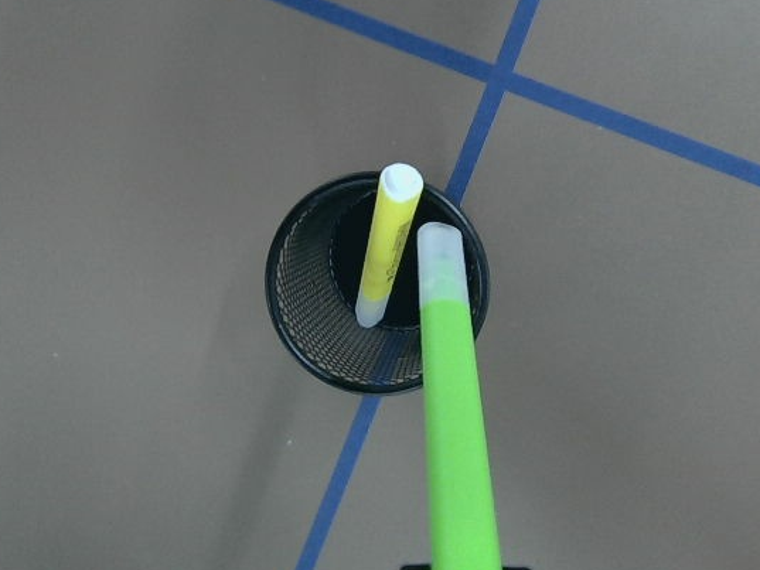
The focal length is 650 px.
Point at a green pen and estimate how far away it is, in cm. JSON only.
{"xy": [460, 497], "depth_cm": 15.5}
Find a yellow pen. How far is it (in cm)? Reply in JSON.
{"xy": [401, 183], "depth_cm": 21.6}
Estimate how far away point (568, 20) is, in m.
0.333
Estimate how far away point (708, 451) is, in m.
0.351
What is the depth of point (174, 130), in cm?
35.8
